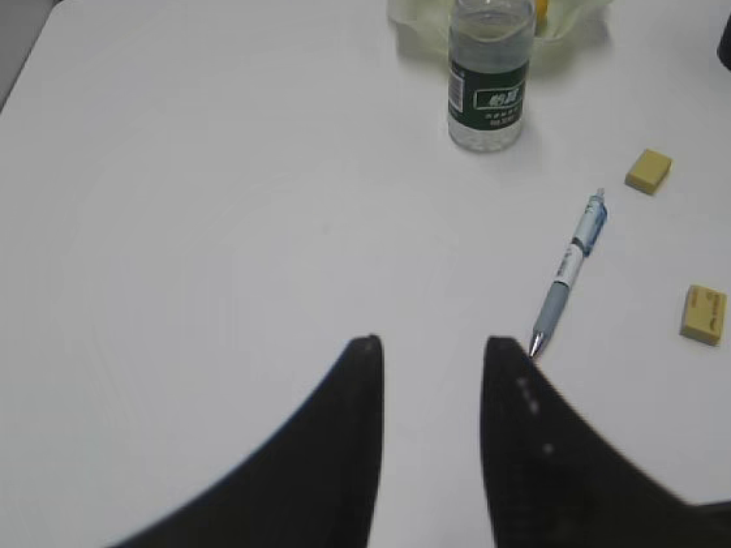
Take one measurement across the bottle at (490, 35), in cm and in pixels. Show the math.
True size ≈ 5.7 cm
Opposite edges: (450, 35), (533, 37)
Apparent size = √((533 − 450)² + (37 − 35)²) = 83 px
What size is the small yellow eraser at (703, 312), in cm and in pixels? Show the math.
True size ≈ 3.2 cm
Opposite edges: (699, 340), (708, 290)
Apparent size = √((708 − 699)² + (340 − 290)²) = 51 px
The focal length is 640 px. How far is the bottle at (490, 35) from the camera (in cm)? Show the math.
Distance = focal length × true size ÷ apparent size = 640 × 5.7 ÷ 83 = 44.0 cm
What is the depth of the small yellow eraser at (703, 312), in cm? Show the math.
Distance = focal length × true size ÷ apparent size = 640 × 3.2 ÷ 51 = 40.2 cm
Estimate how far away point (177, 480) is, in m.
0.34
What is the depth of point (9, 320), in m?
0.41
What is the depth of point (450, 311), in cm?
40.8
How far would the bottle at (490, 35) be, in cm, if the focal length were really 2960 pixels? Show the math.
Distance = focal length × true size ÷ apparent size = 2960 × 5.7 ÷ 83 = 203.3 cm
